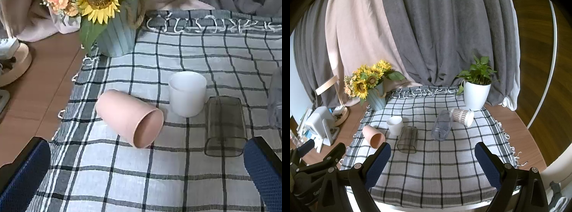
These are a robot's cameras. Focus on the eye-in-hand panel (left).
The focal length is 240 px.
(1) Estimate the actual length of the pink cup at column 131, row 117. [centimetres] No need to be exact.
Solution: 12 centimetres, roughly.
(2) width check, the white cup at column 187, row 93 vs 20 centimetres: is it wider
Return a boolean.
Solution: False
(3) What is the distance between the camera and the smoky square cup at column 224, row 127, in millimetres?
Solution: Its depth is about 405 millimetres.
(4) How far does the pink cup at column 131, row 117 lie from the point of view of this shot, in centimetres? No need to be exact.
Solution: The camera is 36 centimetres from the pink cup at column 131, row 117.
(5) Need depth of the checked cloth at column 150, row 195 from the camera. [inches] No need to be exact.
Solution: The depth is 13 inches.
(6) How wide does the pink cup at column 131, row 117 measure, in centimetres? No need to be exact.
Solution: 7 centimetres
